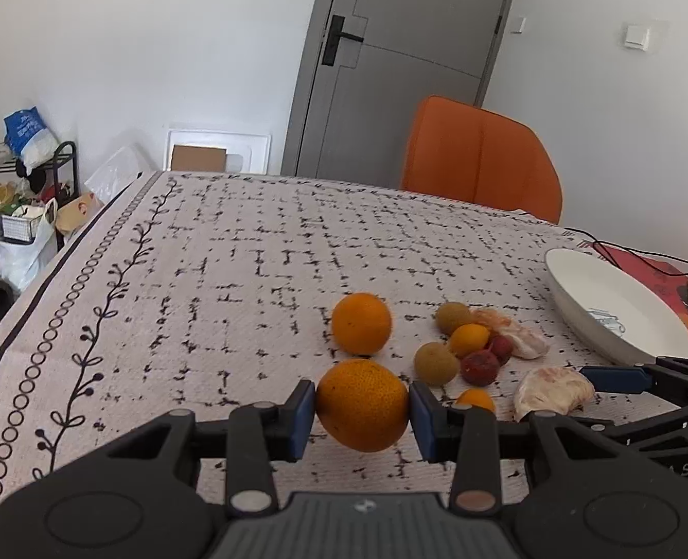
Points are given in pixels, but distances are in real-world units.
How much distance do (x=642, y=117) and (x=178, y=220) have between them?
122.6cm

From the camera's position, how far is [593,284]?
38.8 cm

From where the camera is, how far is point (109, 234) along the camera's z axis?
29.7cm

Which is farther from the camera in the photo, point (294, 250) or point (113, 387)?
point (294, 250)

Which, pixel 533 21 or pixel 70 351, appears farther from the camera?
pixel 533 21

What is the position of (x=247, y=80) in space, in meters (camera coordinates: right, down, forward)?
(-0.414, -0.843, 1.433)

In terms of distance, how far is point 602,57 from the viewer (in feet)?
3.020

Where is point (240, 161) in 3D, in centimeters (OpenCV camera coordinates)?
(-46.2, -52.4, 160.0)

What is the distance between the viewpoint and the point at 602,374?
0.718ft

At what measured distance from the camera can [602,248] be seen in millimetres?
595

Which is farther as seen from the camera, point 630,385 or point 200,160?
point 200,160

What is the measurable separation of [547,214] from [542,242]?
43.3 centimetres

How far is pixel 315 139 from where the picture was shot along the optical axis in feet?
5.340

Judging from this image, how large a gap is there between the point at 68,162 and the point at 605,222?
2.134 m

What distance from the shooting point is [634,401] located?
0.241 meters

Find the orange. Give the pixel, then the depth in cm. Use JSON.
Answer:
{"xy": [363, 405], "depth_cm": 12.8}

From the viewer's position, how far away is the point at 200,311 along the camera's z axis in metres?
0.238

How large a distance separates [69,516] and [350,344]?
0.193 meters

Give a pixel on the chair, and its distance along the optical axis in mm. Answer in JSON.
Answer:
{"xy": [481, 156], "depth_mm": 849}
